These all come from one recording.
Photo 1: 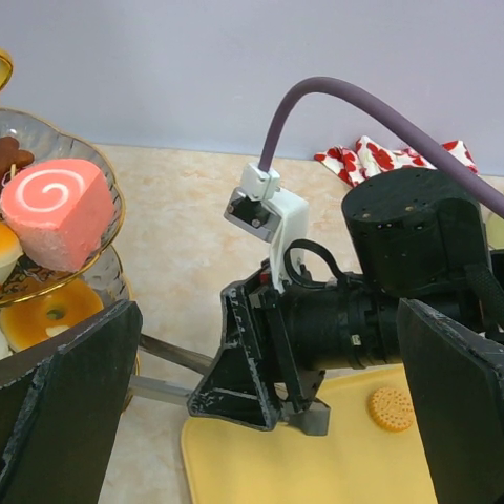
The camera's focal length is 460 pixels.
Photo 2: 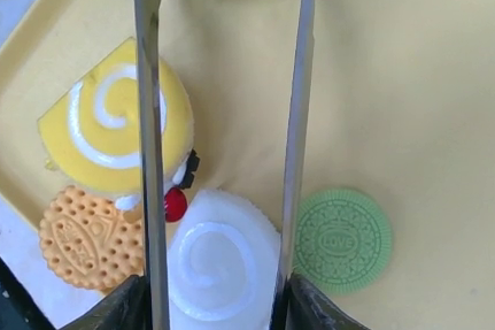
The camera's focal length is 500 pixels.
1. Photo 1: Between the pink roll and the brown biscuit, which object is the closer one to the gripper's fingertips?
The pink roll.
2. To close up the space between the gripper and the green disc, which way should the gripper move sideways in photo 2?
Right.
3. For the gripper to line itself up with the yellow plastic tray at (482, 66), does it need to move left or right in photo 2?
Right.
